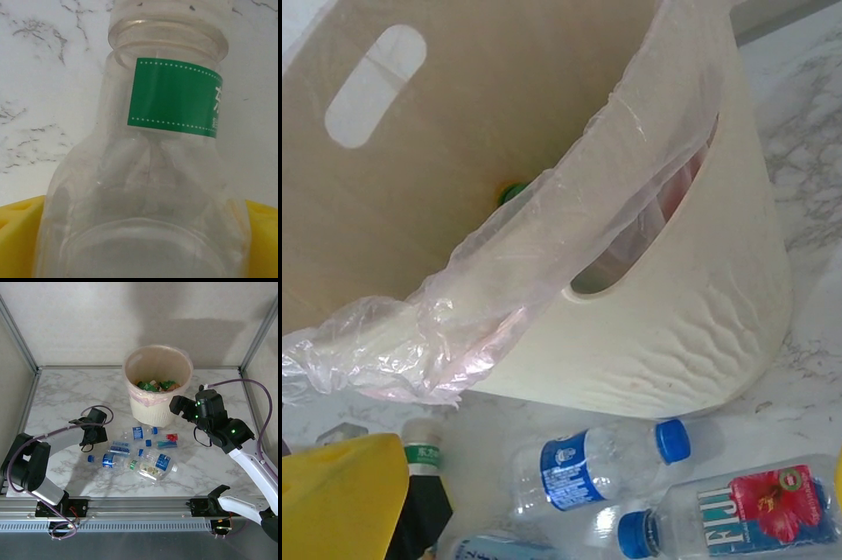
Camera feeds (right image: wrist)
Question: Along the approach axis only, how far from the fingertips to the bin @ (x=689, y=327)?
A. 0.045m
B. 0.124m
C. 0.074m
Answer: B. 0.124m

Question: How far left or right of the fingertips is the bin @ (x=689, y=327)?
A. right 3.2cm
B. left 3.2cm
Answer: A. right 3.2cm

